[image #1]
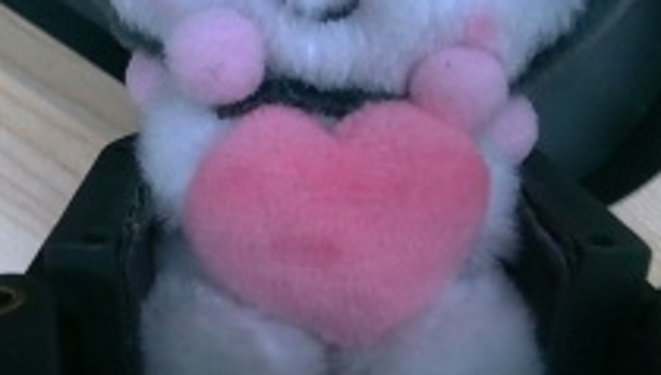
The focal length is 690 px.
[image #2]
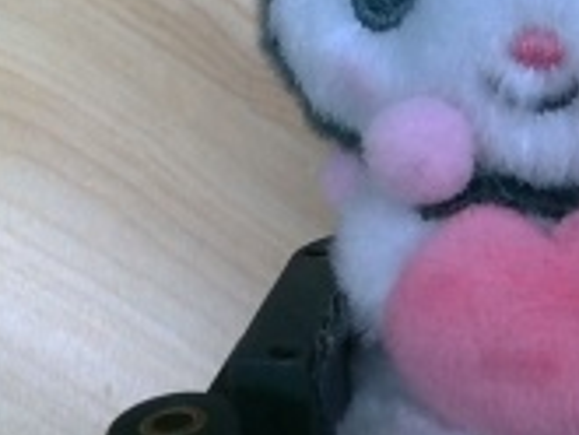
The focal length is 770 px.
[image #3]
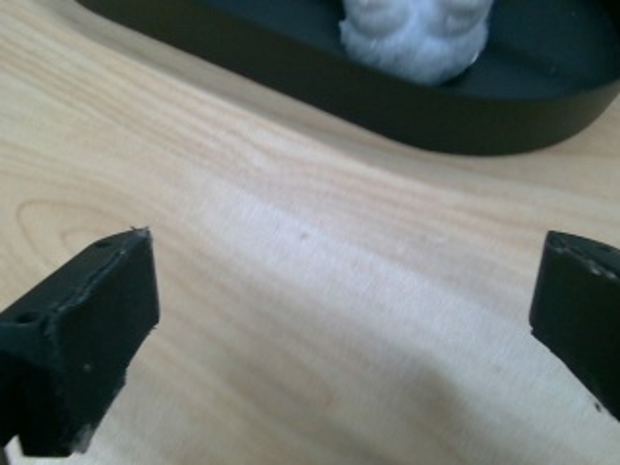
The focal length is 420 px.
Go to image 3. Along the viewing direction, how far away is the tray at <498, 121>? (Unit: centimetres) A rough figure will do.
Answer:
about 14 centimetres
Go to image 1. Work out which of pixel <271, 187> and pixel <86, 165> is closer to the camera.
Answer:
pixel <271, 187>
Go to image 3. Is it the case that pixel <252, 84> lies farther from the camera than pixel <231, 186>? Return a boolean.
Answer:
true
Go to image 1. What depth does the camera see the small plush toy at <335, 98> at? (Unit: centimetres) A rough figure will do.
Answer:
about 6 centimetres
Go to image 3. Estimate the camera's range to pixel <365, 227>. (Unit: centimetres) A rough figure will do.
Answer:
about 14 centimetres
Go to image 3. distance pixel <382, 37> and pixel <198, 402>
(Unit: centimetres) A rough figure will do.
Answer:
about 14 centimetres
